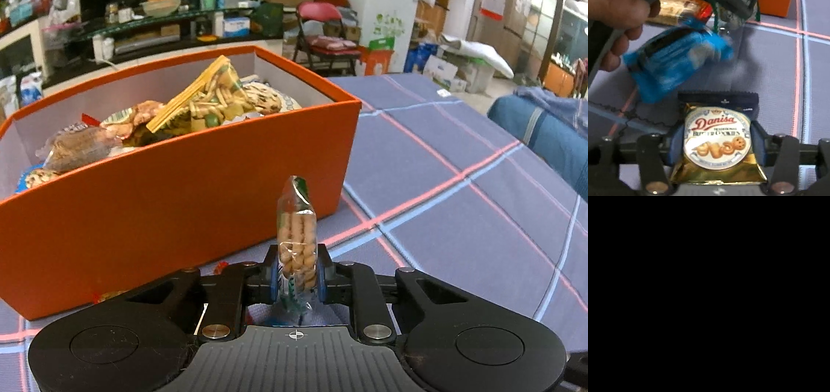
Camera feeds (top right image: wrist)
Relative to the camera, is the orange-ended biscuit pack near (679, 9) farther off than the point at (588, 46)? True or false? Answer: true
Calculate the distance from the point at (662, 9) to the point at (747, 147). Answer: roughly 20.1 centimetres
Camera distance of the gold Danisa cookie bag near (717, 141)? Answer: roughly 12.0 centimetres
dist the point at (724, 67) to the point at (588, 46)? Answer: roughly 13.6 centimetres
